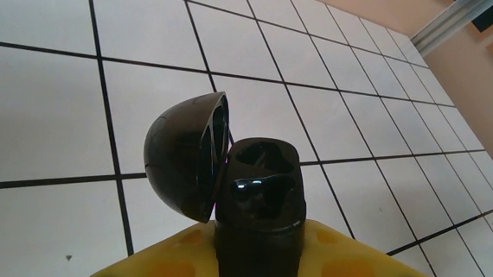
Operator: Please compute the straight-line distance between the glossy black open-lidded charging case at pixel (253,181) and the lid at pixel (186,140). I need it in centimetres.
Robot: 1.9 cm
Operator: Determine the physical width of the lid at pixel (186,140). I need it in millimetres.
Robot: 21 mm
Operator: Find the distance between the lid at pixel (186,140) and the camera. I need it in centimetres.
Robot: 7.2 cm
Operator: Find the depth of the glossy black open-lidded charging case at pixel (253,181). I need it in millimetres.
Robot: 80 mm
